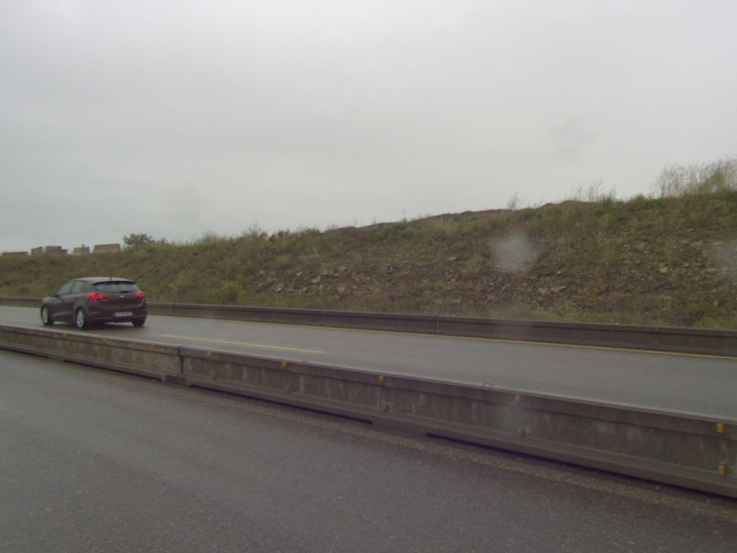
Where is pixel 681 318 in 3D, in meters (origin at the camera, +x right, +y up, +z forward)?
(8.33, -1.09, 16.33)

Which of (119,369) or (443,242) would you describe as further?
(443,242)

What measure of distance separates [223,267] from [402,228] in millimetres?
11696

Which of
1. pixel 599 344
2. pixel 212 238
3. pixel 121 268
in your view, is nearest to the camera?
pixel 599 344

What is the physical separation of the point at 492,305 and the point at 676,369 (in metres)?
12.6

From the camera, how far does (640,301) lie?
18.5 meters

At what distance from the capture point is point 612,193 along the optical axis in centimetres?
2544

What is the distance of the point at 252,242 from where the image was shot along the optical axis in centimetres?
3918

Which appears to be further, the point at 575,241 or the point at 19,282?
the point at 19,282

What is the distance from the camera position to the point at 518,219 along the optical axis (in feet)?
90.1

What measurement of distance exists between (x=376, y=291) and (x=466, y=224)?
585 cm

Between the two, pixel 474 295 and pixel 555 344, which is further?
pixel 474 295

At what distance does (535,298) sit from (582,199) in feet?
21.1

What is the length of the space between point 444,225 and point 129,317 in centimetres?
1739

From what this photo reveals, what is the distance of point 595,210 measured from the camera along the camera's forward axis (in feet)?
83.0

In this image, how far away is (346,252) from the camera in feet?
104

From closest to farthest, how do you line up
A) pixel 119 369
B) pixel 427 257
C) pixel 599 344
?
pixel 119 369 < pixel 599 344 < pixel 427 257

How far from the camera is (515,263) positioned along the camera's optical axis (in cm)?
2381

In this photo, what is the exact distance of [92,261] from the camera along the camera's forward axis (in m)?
51.9

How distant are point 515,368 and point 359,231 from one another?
79.0 ft

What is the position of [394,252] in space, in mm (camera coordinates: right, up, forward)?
(1227, 1134, 29551)

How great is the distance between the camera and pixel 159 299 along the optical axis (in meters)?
16.6

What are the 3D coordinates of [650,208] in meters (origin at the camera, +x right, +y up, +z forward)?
(10.95, 2.55, 23.78)
